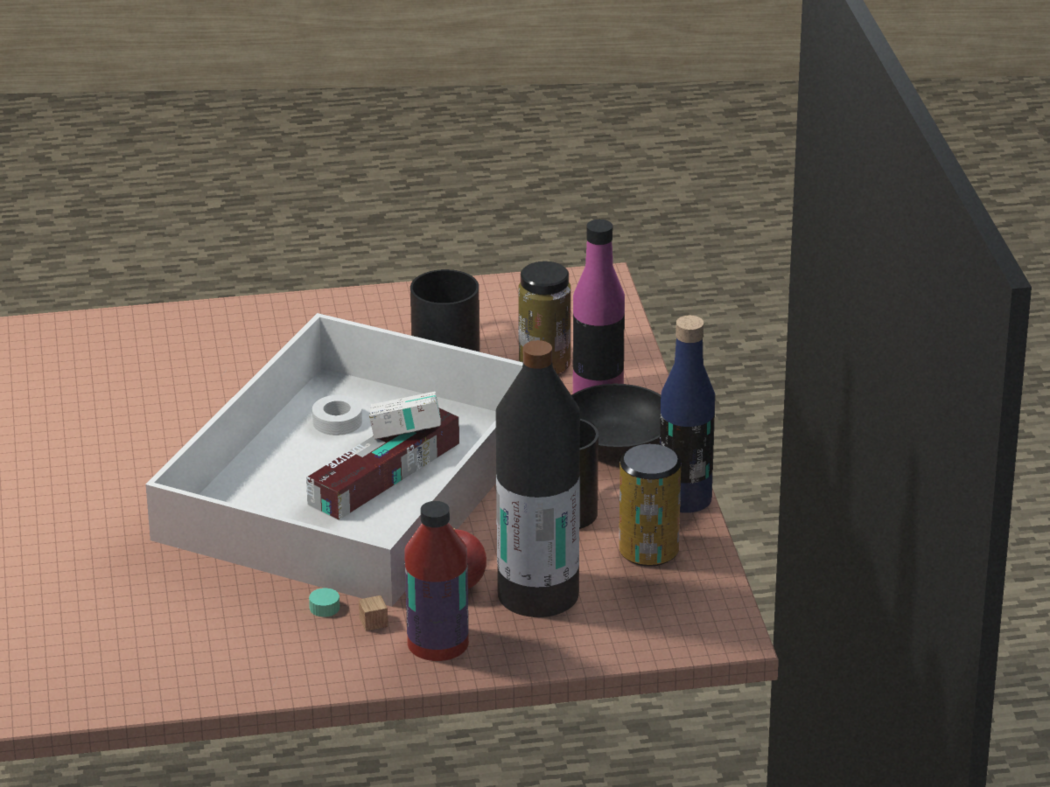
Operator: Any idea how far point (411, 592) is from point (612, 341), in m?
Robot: ~0.53 m
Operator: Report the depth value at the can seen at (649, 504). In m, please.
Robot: ~3.48 m
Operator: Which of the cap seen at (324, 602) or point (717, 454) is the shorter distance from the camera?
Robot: the cap seen at (324, 602)
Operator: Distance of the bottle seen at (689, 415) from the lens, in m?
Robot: ~3.55 m
